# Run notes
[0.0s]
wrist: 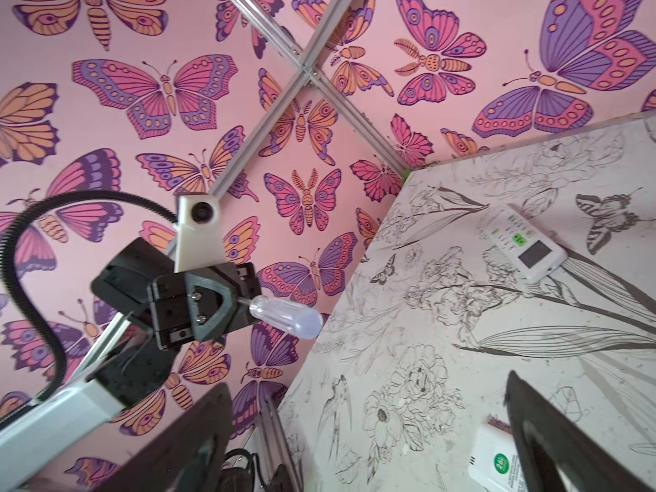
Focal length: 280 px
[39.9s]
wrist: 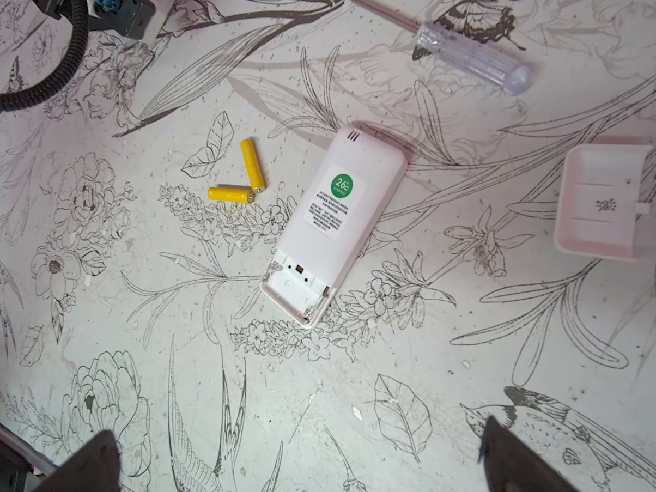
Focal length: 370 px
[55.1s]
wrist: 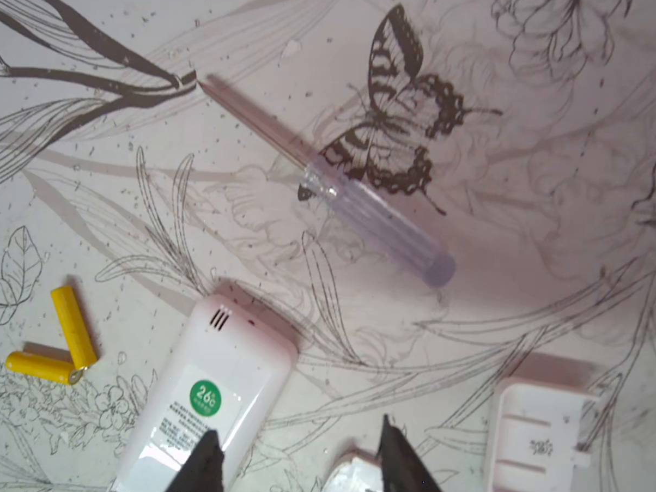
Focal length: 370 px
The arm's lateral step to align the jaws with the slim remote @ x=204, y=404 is 1.6 inches to the left.
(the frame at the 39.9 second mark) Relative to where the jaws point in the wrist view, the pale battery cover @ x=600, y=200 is 0.7 inches up.
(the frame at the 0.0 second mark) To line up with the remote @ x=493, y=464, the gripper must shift right.
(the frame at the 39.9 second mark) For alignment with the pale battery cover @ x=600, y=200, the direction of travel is right.
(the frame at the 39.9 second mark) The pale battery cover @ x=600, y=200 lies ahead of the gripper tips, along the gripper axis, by 4.7 inches.
